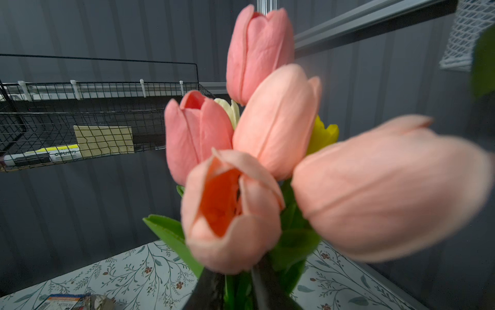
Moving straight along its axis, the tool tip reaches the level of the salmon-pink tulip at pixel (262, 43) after 3 centimetres.
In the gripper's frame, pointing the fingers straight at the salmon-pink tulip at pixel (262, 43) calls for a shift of 1 centimetre right and 9 centimetres up.
